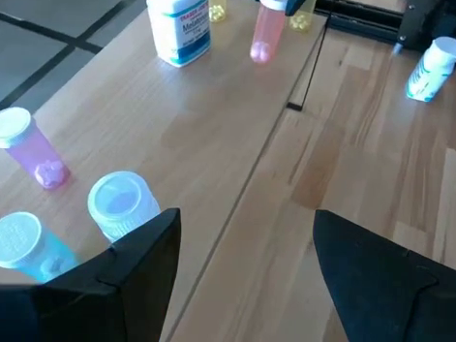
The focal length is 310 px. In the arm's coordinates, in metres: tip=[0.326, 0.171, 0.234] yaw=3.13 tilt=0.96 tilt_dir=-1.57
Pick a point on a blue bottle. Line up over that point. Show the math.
Blue bottle: at (20, 246)
Spot straight below the gripper: (240, 333)
Gap right in the picture ≈ -0.106 m
Gap up in the picture ≈ 0.007 m
Picture right, in the arm's axes = (cos(yaw), sin(yaw)) = (cos(3.13), sin(3.13)) = (-1.000, 0.012)
Picture up, in the arm's axes = (-sin(yaw), cos(yaw)) = (-0.012, -1.000)
Move = gap right × picture right + gap up × picture up = -0.106 × (-1.000, 0.012) + 0.007 × (-0.012, -1.000) = (0.106, -0.008) m
New position = tip + move = (0.326, 0.171) + (0.106, -0.008) = (0.432, 0.163) m
Distance to move = √(0.106² + (-0.008)²) = 0.106 m
Lined up already (within 0.02 m)? 0.106 ≥ 0.02, so no
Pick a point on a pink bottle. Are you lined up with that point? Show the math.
Pink bottle: at (27, 146)
Spot straight below the gripper: (240, 333)
Gap right in the picture ≈ -0.134 m
Gap up in the picture ≈ 0.075 m
Picture right, in the arm's axes = (cos(yaw), sin(yaw)) = (cos(3.13), sin(3.13)) = (-1.000, 0.012)
Picture up, in the arm's axes = (-sin(yaw), cos(yaw)) = (-0.012, -1.000)
Move = gap right × picture right + gap up × picture up = -0.134 × (-1.000, 0.012) + 0.075 × (-0.012, -1.000) = (0.133, -0.077) m
New position = tip + move = (0.326, 0.171) + (0.133, -0.077) = (0.459, 0.094) m
Distance to move = √(0.133² + (-0.077)²) = 0.154 m
Lined up (within 0.02 m)? 0.154 ≥ 0.02, so no
